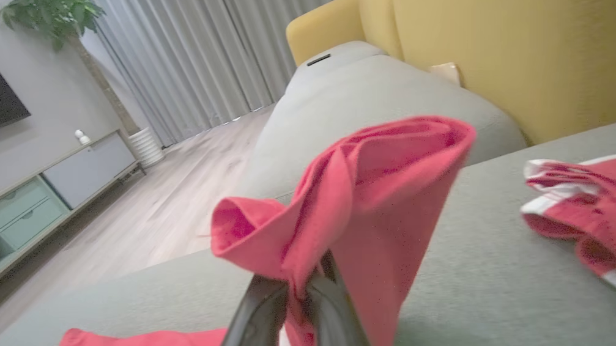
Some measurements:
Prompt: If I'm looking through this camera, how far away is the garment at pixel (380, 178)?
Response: Roughly 11.9cm

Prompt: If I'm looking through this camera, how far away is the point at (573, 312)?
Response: Roughly 16.0cm

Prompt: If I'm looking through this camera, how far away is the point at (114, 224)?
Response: Roughly 197.7cm

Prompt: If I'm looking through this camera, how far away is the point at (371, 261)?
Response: Roughly 12.2cm

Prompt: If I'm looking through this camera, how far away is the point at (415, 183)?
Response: Roughly 11.6cm

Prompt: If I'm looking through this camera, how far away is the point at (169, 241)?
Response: Roughly 138.3cm

